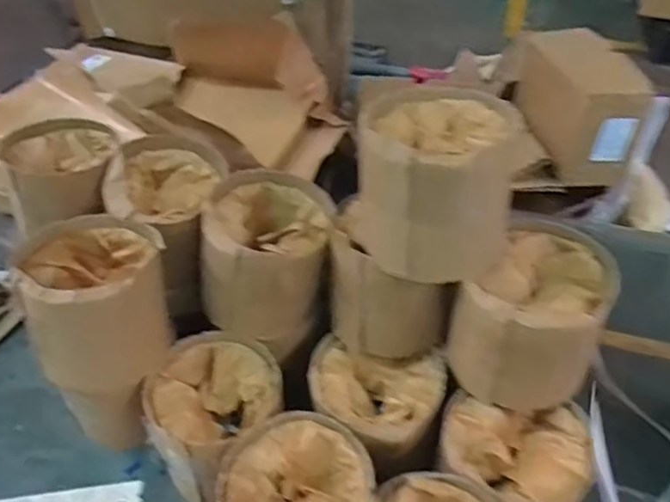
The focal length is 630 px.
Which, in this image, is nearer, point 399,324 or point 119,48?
point 399,324

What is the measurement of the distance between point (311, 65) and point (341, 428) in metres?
0.501

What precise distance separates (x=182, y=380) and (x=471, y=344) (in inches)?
10.44

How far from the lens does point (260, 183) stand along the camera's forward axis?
598 mm

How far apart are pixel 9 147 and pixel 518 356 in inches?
21.02

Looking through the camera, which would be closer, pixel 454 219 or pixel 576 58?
pixel 454 219

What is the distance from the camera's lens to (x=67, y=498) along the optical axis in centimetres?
58.7

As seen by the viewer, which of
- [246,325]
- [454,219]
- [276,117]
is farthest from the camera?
[276,117]

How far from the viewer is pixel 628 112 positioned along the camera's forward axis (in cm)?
83.8

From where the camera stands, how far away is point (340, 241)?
0.541m

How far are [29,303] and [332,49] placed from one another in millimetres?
596

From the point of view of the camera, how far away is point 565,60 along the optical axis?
0.870 metres

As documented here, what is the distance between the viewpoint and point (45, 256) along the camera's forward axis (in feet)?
1.786

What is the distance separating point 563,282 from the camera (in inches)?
20.62

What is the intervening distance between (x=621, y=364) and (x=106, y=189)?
57.4 centimetres

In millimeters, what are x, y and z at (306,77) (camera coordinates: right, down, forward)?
(-37, -227, 820)

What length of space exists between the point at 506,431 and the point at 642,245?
0.372 m

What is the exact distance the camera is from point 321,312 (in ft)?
1.973

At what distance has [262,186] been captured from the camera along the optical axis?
597 millimetres

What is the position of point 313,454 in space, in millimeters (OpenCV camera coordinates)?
(-18, 168, 516)

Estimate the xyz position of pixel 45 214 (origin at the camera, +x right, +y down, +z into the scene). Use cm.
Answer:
(-29.4, -3.7, 62.5)

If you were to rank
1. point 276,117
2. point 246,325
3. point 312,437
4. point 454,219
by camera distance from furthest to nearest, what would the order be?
point 276,117 > point 246,325 > point 312,437 > point 454,219
